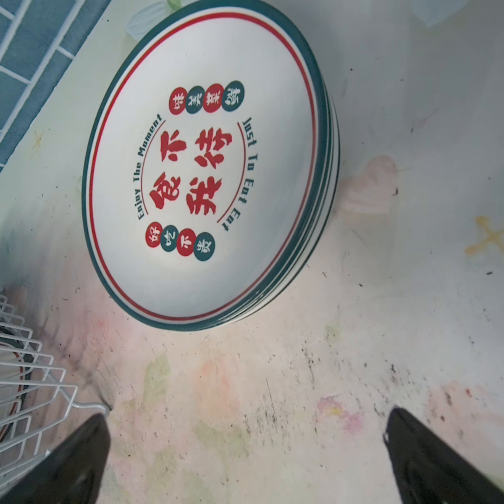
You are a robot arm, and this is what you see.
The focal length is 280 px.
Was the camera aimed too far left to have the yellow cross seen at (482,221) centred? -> yes
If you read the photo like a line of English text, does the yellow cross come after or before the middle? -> after
